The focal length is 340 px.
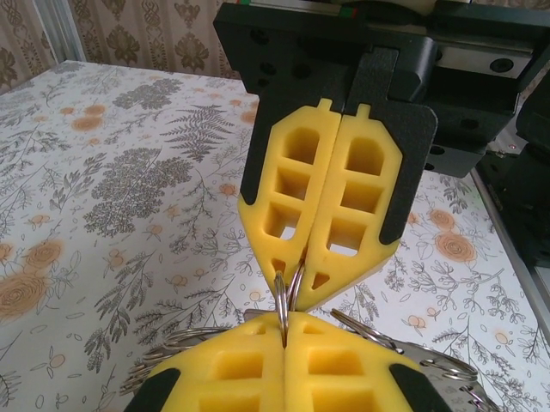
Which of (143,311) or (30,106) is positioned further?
(30,106)

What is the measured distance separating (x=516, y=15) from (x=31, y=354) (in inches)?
12.74

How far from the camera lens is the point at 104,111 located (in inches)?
19.83

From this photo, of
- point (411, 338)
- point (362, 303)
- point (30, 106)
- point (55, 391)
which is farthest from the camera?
point (30, 106)

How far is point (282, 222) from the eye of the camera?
0.12 meters

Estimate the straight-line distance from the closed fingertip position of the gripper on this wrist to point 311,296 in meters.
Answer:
0.01

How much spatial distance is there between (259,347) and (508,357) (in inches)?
10.72

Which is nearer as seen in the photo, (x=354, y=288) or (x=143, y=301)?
(x=143, y=301)

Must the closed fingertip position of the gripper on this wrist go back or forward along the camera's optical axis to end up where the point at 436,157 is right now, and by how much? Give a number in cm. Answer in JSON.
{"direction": "forward", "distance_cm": 4.2}

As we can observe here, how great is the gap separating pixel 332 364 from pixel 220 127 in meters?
0.45

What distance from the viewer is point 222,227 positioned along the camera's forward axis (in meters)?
0.34

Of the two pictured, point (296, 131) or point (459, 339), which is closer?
point (296, 131)

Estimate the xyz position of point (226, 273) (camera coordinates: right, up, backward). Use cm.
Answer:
(-4.6, -6.0, -29.9)

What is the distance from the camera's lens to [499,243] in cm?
34.5

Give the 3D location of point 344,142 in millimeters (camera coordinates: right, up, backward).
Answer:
(19, 19, -97)

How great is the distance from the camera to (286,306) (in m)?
0.09

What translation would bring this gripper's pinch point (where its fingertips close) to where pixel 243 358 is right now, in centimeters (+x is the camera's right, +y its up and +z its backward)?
(-0.9, 0.2, 2.2)

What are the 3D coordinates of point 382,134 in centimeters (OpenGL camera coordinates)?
(3.0, 2.1, -9.5)

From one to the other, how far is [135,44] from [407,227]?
2.049 feet

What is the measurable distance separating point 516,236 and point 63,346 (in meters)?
0.42

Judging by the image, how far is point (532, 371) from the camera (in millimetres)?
249

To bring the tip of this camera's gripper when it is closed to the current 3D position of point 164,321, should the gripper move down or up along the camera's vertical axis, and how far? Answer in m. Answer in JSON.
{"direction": "down", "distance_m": 0.056}

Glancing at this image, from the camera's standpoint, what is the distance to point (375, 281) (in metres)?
0.30

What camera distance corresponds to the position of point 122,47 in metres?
0.67

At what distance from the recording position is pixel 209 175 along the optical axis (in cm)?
40.1

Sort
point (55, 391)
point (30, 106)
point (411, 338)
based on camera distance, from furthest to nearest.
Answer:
1. point (30, 106)
2. point (411, 338)
3. point (55, 391)

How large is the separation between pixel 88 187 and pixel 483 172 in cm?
48.4
